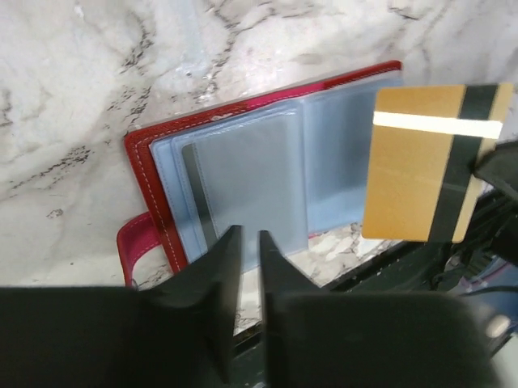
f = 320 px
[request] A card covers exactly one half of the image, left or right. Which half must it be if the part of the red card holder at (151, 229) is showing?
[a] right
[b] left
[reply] [a] right
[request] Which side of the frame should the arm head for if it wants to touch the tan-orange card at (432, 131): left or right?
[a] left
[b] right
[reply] [b] right
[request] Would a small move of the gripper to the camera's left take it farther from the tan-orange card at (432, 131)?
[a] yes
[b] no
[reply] [a] yes
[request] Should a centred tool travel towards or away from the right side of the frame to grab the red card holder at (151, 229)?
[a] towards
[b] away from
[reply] [b] away from
